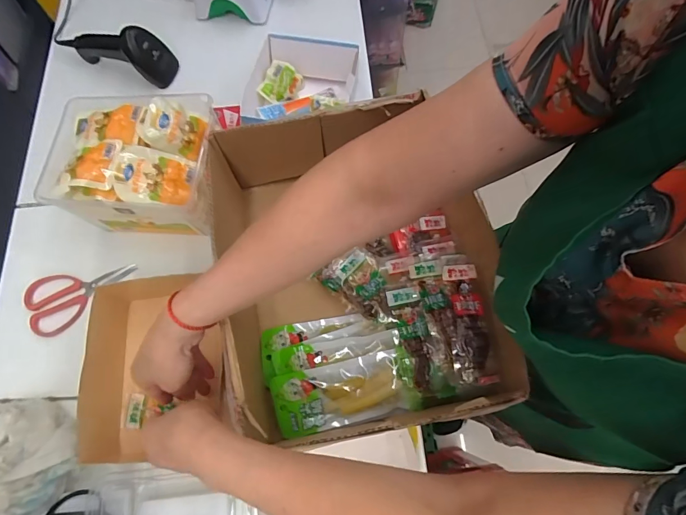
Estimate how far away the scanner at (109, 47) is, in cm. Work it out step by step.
Edge pixels: (55, 41), (172, 82)
Actual span: about 21.1 cm
Span in the image = sqrt((172 - 55)^2 + (82 - 41)^2) = 124 px
Focal length: about 400 px
Distance from the camera = focal length * actual span / span in the image = 400 * 21.1 / 124 = 68.1 cm
